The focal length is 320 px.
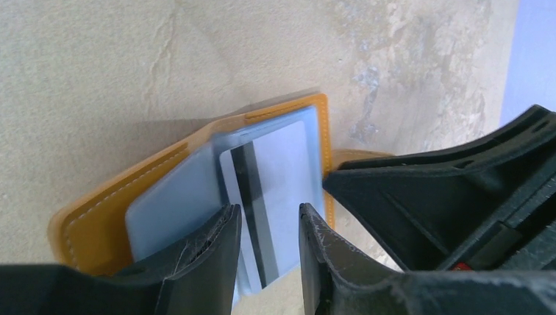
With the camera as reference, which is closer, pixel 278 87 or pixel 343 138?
pixel 278 87

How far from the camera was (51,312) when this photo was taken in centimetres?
3.3

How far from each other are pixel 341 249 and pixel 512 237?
98 mm

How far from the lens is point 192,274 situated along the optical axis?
2.75 inches

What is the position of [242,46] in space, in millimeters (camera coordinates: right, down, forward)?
(-17, -53, 152)

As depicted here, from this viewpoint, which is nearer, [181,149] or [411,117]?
[181,149]

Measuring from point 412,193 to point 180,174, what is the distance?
0.117m

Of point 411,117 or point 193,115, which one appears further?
point 411,117

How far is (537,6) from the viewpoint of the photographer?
41.8 centimetres

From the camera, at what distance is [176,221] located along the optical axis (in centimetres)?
13.1

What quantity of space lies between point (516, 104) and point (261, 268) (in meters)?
0.500

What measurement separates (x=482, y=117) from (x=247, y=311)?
1.282ft

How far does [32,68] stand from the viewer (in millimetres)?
103

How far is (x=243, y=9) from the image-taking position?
0.148 metres

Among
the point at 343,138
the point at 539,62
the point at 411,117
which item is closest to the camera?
the point at 343,138

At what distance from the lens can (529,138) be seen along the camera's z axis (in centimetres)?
12.9

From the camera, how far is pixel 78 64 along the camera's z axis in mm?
111

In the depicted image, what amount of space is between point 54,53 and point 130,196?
2.17 inches

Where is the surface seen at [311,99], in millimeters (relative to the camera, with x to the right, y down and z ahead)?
(20, -34, 186)

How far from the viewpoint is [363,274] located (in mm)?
70

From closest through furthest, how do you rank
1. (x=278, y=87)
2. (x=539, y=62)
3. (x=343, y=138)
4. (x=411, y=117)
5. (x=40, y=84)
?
1. (x=40, y=84)
2. (x=278, y=87)
3. (x=343, y=138)
4. (x=411, y=117)
5. (x=539, y=62)

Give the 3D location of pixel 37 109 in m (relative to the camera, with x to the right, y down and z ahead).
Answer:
(-0.080, -0.016, 0.106)

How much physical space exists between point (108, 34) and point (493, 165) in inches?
6.45
